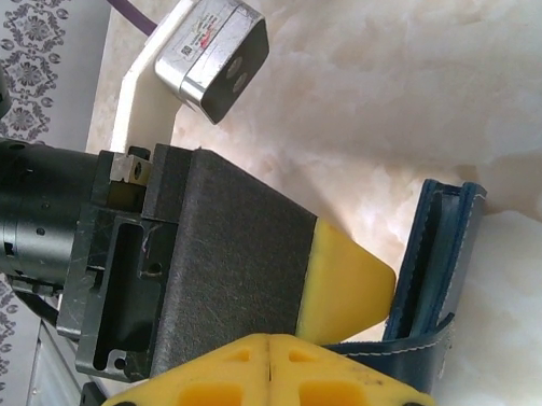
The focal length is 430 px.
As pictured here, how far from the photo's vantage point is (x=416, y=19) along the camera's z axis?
0.685ft

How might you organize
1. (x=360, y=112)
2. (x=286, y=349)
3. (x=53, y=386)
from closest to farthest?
(x=286, y=349) → (x=360, y=112) → (x=53, y=386)

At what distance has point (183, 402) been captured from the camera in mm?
69

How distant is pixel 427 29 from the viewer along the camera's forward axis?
0.204 metres

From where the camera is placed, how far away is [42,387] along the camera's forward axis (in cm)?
59.0

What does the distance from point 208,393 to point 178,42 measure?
124mm

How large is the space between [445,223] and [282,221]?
0.275ft

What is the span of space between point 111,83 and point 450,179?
17.55 inches

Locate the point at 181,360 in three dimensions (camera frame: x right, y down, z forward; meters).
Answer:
(-0.021, 0.038, 0.101)

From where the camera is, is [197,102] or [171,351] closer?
[171,351]

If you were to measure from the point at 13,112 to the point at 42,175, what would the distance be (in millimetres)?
479

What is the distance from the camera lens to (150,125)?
0.162 m

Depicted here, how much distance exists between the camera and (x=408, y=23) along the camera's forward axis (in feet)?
0.695

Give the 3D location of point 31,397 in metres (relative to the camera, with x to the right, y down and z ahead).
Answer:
(-0.353, 0.288, 0.623)

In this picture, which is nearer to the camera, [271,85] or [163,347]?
[163,347]

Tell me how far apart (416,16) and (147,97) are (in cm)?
14.0

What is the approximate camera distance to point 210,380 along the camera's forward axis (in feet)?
0.234

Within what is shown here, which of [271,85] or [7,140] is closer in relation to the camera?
[7,140]

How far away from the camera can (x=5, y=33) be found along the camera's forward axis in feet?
1.724

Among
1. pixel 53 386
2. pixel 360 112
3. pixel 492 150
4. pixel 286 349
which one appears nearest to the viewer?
pixel 286 349

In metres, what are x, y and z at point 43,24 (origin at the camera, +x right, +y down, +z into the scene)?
(-0.300, -0.236, 0.549)

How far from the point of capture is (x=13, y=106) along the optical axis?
1.799ft
